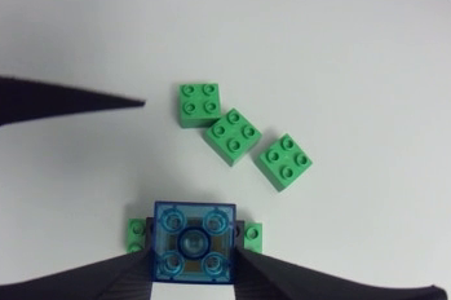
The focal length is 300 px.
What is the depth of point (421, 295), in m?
0.039
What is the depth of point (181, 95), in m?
0.227
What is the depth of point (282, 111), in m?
0.246
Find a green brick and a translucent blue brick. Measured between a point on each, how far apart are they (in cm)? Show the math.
Green brick: at (231, 135), depth ≈ 22.0 cm
Translucent blue brick: at (191, 224), depth ≈ 11.0 cm
Gap in the image plane ≈ 5.7 cm
Depth gap = 22.0 − 11.0 = 11.0 cm
Total distance = √(gap in the image plane² + depth gap²) = √(5.7² + 11.0²) = 12.4 cm
